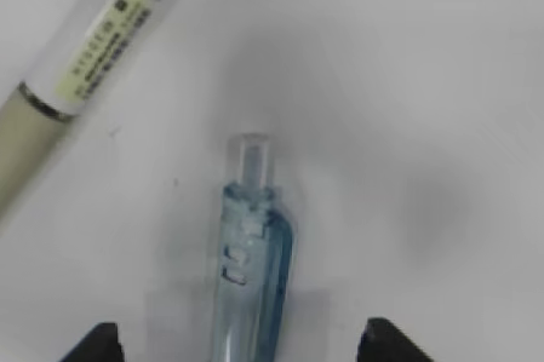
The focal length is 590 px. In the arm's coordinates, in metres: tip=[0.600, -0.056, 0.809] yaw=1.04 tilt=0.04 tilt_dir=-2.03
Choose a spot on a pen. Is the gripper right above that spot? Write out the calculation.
Pen: at (122, 0)
Spot straight below the gripper: (237, 318)
Offset right in the picture ≈ -0.021 m
Offset up in the picture ≈ 0.064 m
Picture right, in the arm's axes = (cos(yaw), sin(yaw)) = (cos(1.04), sin(1.04)) = (0.506, 0.862)
Picture up, in the arm's axes = (-sin(yaw), cos(yaw)) = (-0.862, 0.506)
Move = offset right × picture right + offset up × picture up = -0.021 × (0.506, 0.862) + 0.064 × (-0.862, 0.506) = (-0.066, 0.014) m
Target = tip + move = (0.600, -0.056) + (-0.066, 0.014) = (0.534, -0.042) m
Length of the move = √((-0.066)² + 0.014²) = 0.067 m
Lined up (within 0.02 m)? 0.067 ≥ 0.02, so no
